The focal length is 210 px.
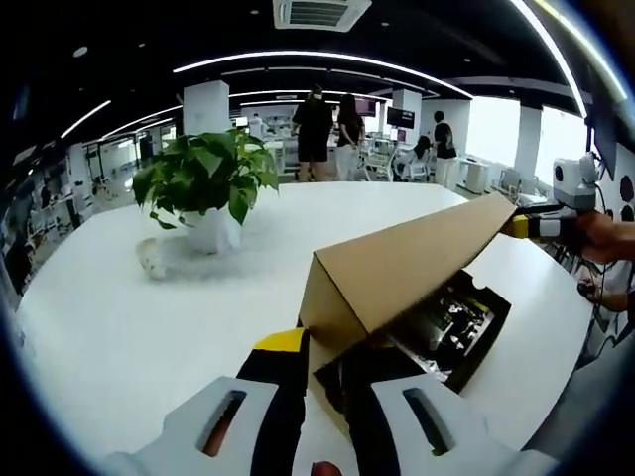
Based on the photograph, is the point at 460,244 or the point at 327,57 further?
the point at 327,57

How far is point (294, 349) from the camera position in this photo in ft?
0.281

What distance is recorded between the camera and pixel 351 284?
8.0 centimetres

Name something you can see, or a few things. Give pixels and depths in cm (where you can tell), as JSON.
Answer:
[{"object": "white pot", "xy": [210, 234], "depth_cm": 44.5}, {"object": "white worktop", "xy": [149, 317]}, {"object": "shoe box", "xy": [474, 342], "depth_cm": 20.2}]

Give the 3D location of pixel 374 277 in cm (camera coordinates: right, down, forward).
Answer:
(2.0, 1.7, 8.4)

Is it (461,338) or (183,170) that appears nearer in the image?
(461,338)

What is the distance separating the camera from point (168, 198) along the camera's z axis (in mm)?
336

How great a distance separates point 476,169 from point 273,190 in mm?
4893

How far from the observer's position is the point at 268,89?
489.9 cm

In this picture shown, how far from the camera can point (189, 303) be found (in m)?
0.330

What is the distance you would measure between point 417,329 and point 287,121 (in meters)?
6.506

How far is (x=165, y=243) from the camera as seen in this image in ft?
1.659

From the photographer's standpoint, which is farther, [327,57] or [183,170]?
[327,57]

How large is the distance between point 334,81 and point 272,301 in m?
6.632

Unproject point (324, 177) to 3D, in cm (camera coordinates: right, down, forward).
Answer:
(-0.4, -85.8, 292.8)

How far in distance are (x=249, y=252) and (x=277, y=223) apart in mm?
165

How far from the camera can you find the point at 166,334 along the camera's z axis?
0.848ft

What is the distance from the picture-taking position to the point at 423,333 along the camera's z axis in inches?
8.90
